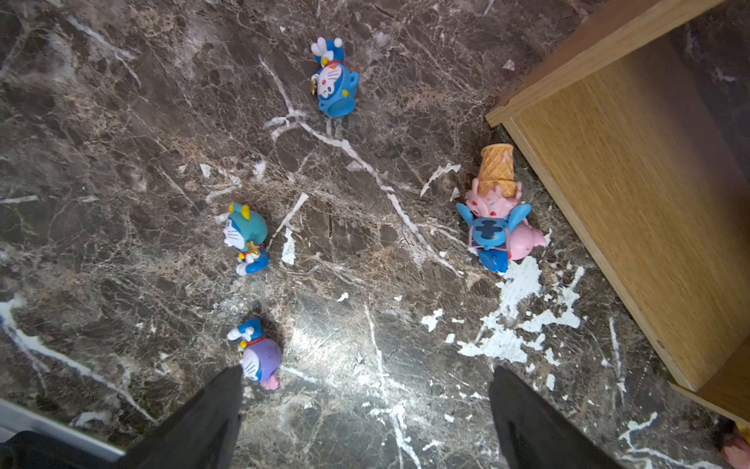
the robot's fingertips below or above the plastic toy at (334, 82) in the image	below
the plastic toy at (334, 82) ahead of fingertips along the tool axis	144 mm
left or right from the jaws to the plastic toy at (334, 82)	left
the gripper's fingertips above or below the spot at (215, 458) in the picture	above
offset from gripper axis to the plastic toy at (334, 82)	left by 22 mm / up by 93 mm
